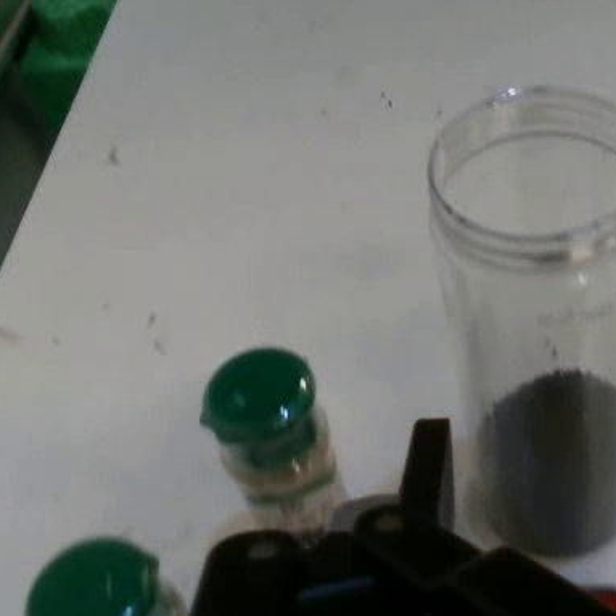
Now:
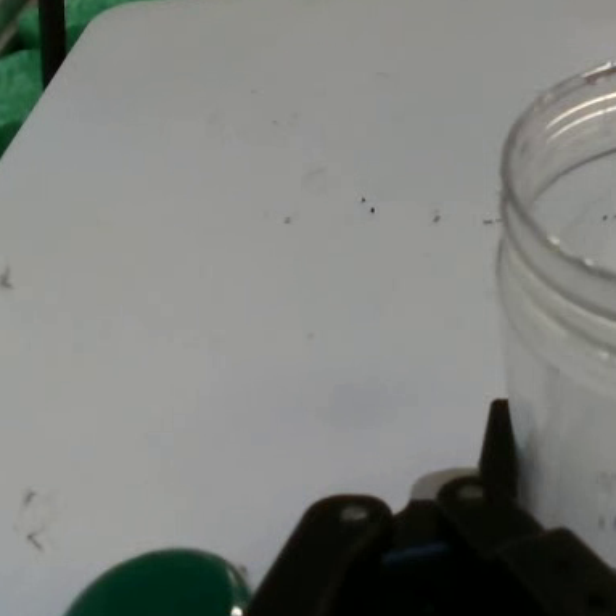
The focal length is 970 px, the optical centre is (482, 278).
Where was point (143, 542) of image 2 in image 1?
[232, 349]
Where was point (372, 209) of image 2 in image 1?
[389, 104]
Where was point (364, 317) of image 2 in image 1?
[382, 193]
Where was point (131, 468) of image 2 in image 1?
[220, 300]
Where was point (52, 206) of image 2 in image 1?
[141, 95]
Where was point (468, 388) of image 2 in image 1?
hidden
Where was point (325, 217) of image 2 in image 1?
[353, 110]
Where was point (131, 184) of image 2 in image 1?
[200, 77]
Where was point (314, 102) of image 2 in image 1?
[344, 4]
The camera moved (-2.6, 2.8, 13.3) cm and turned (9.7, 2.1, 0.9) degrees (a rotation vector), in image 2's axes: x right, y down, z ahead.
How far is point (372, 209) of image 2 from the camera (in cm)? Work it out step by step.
Same point in image 1: (389, 104)
Lens distortion: small
Without the rotation = (389, 104) rotated by (-9.7, -2.1, -0.9) degrees = (353, 271)
Shift in y = 271 − 209 = 62 px
Pixels from centre = 271 − 278 = -7 px
Depth = (focal length × move down − pixels from centre × move ahead) / shift = (970 × 2.8 − (-7) × 13.3) / 62 = (2716 − (-93.1)) / 62 = 2809.1 / 62 = 45.3 cm
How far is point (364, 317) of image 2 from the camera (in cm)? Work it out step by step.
Same point in image 1: (382, 193)
Lens distortion: small
Without the rotation = (382, 193) rotated by (-9.7, -2.1, -0.9) degrees = (346, 359)
Shift in y = 359 − 317 = 42 px
Pixels from centre = 359 − 278 = 81 px
Depth = (focal length × move down − pixels from centre × move ahead) / shift = (970 × 2.8 − 81 × 13.3) / 42 = (2716 − 1077.3) / 42 = 1638.7 / 42 = 39.0 cm
